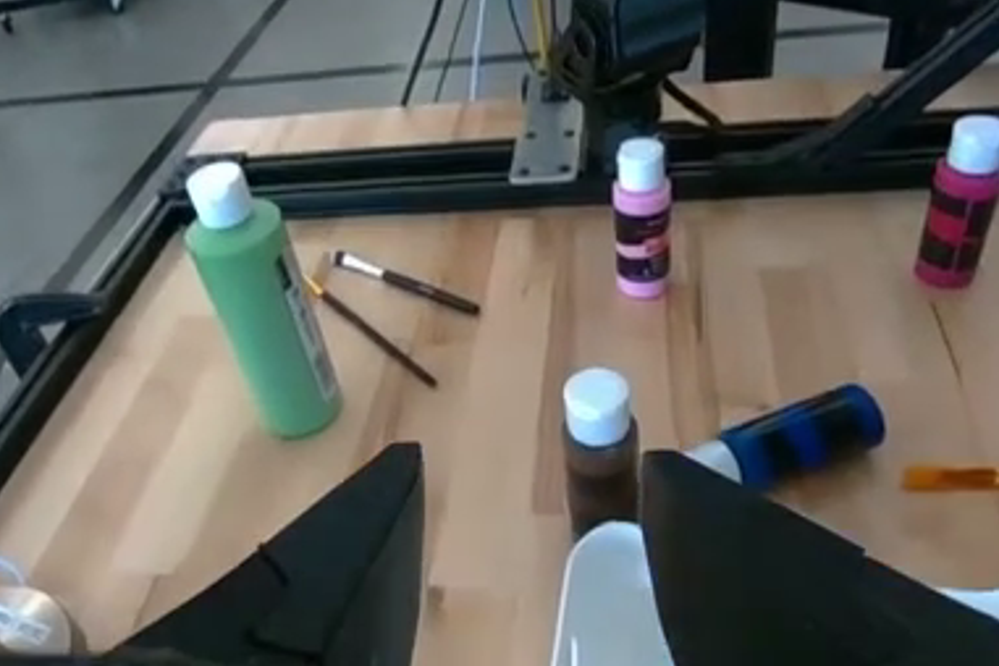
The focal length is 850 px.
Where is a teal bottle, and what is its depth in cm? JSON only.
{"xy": [242, 250], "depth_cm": 41.1}
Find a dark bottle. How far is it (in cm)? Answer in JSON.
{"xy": [601, 433], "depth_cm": 35.2}
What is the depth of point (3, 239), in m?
2.372
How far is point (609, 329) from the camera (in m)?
0.524
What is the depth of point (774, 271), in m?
0.540
